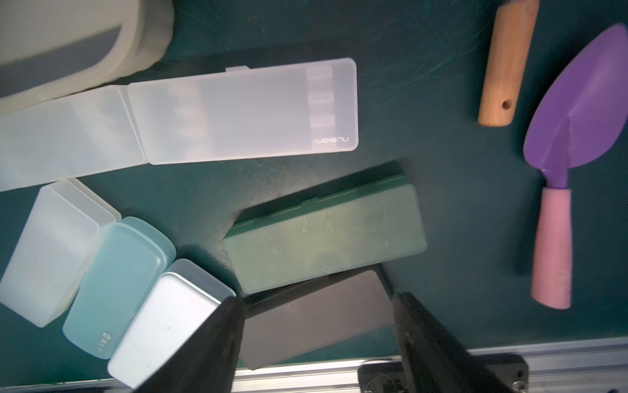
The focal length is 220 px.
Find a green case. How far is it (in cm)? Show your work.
Location: (360, 227)
Endpoints: (228, 257), (419, 211)
Size in the image = sqrt((419 - 228)^2 + (257 - 211)^2) = 196 px
Actual size ≈ 19.1 cm
Depth = focal length * actual size / size in the image = 220 * 19.1 / 196 = 21.4 cm
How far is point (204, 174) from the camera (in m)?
0.231
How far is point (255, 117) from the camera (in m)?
0.190
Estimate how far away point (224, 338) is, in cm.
8.5
